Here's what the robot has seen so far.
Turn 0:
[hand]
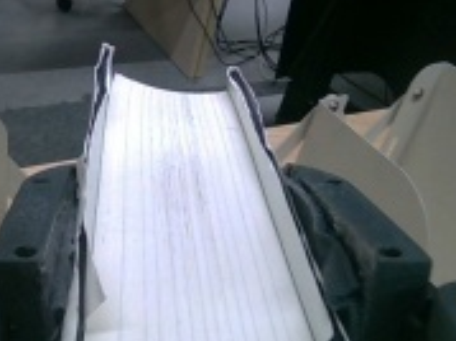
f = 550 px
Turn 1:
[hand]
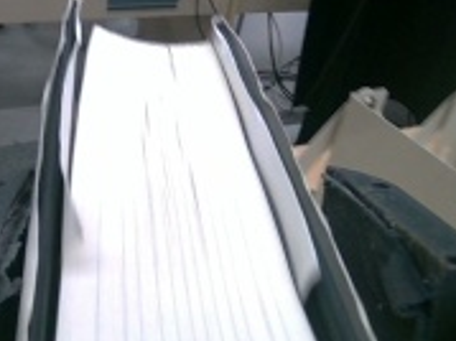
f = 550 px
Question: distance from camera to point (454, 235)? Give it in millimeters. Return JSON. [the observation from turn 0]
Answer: {"value_mm": 392}

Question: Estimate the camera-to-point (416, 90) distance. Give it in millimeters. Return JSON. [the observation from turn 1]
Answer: {"value_mm": 1421}

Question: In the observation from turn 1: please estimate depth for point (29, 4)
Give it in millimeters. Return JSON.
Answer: {"value_mm": 1344}

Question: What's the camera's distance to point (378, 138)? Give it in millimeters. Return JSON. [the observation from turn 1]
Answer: {"value_mm": 261}

